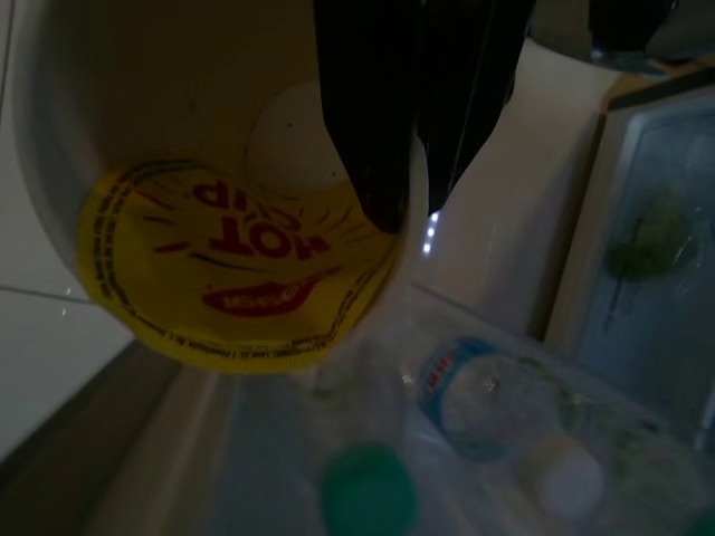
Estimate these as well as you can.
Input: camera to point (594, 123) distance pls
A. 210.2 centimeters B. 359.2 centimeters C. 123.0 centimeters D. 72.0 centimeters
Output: D
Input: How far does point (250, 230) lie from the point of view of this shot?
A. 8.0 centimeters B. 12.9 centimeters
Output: B
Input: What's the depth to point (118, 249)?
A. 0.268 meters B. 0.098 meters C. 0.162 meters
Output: B
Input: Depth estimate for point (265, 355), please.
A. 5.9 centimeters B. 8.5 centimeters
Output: B
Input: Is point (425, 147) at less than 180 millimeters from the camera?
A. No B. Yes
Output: B
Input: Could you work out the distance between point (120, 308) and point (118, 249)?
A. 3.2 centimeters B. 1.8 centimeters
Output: B
